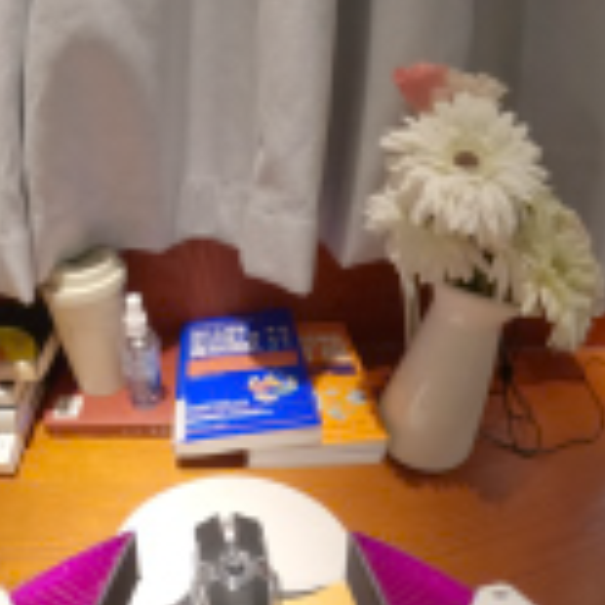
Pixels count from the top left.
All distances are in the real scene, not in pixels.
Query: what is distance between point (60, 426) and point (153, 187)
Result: 285mm
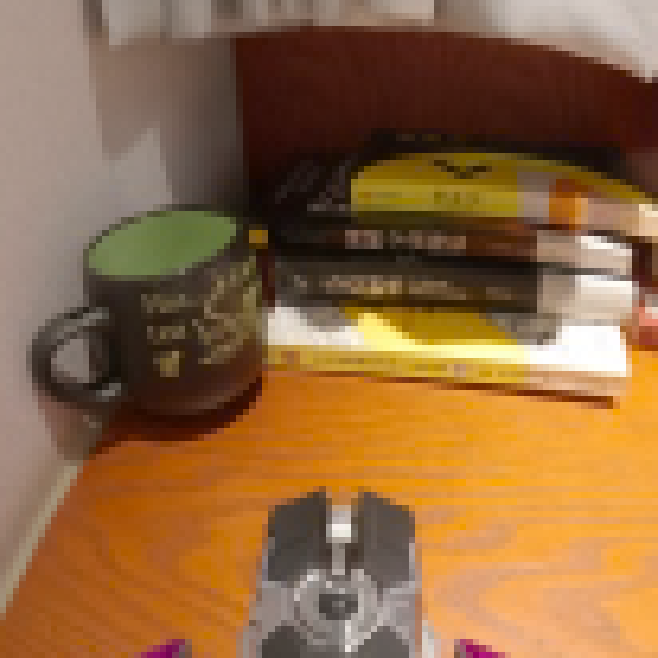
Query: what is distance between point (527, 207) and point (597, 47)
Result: 140mm
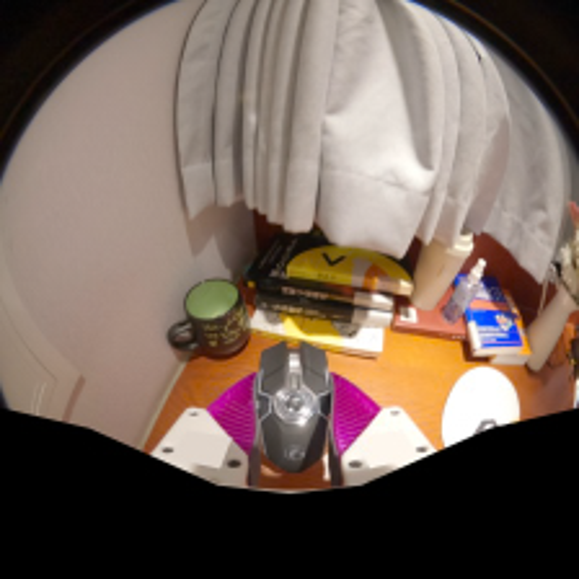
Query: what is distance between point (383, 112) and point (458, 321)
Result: 385mm
